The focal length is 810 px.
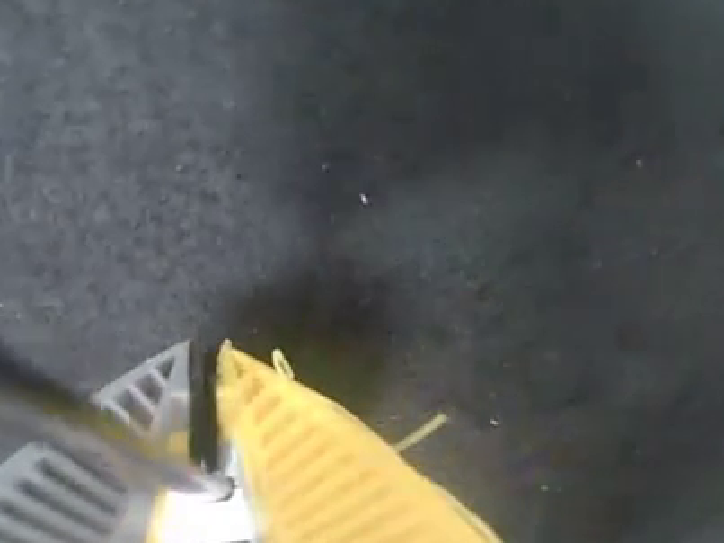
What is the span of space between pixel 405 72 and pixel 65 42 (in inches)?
1.86

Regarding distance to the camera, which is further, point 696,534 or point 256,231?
point 696,534

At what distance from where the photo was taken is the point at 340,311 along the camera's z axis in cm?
14.9

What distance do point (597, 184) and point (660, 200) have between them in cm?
1.2

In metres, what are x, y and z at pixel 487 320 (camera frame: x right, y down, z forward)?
(0.023, 0.009, 0.155)

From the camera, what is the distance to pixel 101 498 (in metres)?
0.094

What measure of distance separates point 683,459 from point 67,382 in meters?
0.135

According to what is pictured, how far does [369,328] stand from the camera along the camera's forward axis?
153mm

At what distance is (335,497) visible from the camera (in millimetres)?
101

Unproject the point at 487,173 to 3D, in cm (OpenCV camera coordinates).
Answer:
(2.0, -1.5, 13.1)

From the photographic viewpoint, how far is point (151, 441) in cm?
10.5

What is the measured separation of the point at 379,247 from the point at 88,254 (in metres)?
0.049

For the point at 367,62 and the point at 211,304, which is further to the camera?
the point at 211,304

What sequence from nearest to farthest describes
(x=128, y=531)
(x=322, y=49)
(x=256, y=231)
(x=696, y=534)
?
1. (x=128, y=531)
2. (x=322, y=49)
3. (x=256, y=231)
4. (x=696, y=534)

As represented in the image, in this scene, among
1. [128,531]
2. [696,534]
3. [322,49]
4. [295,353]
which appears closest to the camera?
[128,531]

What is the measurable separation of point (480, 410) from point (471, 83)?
78mm

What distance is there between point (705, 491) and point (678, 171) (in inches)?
3.91

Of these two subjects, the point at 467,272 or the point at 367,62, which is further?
the point at 467,272

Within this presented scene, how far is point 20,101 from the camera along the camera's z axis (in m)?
0.112

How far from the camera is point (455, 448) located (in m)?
0.182

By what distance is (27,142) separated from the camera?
11.6 centimetres

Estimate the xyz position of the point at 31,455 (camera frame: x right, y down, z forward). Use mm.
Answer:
(-40, 22, 97)

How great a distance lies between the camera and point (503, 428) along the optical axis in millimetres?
179
